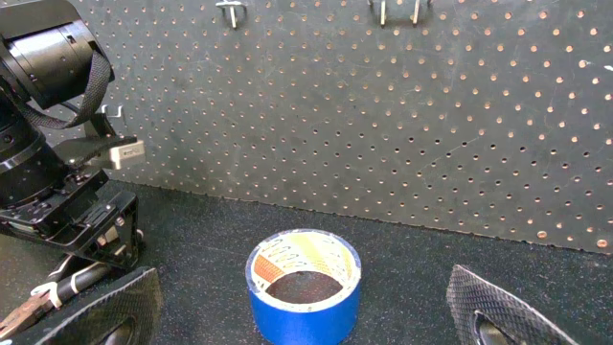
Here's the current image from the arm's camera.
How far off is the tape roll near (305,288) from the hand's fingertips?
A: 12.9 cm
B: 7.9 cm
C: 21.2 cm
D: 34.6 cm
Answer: C
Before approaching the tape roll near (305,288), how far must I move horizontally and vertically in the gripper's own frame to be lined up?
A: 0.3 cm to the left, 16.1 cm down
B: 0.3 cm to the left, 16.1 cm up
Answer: A
